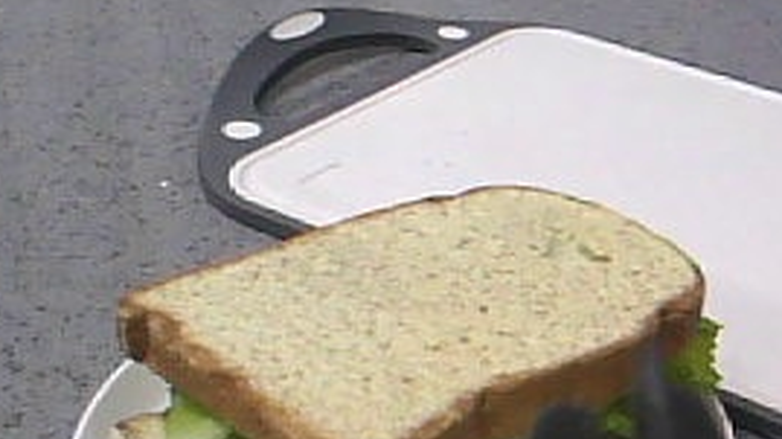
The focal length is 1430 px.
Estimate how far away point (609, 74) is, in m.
0.69
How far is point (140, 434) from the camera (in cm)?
39.3
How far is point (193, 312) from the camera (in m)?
0.38
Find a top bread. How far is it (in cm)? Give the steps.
Position in the image: (396, 341)
Endpoints: (225, 418), (694, 261)
Size in pixels = sqrt((694 - 225)^2 + (418 - 261)^2) = 495 px
True size ≈ 13.8 cm
Distance = focal length * true size / size in pixels = 1430 * 13.8 / 495 = 39.9 cm
